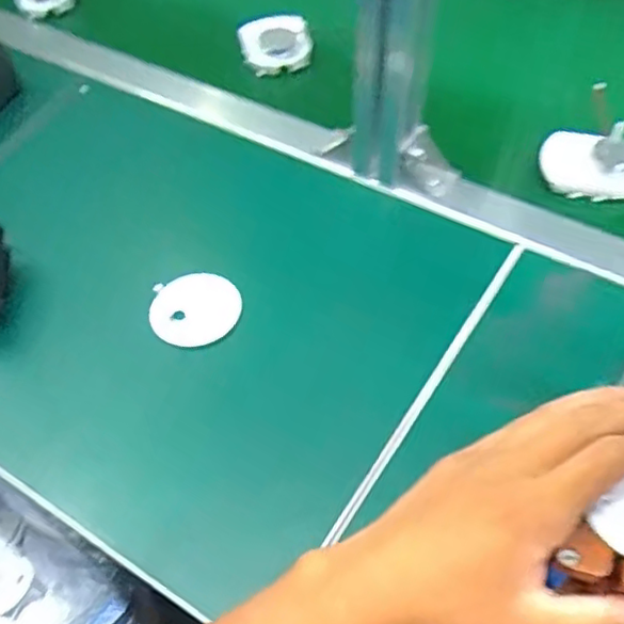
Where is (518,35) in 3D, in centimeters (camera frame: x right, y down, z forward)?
(26.3, -35.1, 93.9)

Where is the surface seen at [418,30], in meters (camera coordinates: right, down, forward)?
(0.069, -0.183, 0.475)

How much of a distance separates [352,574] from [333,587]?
1.0cm

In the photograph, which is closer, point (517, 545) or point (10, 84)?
point (517, 545)

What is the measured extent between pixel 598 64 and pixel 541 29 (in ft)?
0.291

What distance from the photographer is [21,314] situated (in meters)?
0.515

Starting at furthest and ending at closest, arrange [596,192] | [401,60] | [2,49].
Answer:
[2,49], [596,192], [401,60]

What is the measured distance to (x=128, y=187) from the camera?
25.43 inches

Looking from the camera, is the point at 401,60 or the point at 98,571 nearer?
the point at 401,60

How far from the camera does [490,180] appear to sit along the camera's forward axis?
1.020 metres

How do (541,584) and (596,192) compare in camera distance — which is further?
(596,192)

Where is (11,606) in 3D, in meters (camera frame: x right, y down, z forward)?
(-0.309, 0.302, 0.676)

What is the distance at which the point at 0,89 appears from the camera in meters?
0.604

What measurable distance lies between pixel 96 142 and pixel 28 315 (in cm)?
20.4

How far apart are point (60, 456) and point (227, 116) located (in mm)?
468

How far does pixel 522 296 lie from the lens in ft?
1.644

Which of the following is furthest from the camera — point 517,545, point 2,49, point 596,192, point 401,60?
point 2,49

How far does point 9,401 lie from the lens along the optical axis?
527mm

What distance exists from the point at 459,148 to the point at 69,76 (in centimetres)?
55.1

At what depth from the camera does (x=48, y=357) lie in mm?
550

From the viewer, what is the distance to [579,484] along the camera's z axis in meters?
0.291

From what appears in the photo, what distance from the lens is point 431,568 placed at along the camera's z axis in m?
0.299

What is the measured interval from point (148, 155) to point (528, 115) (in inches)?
22.29
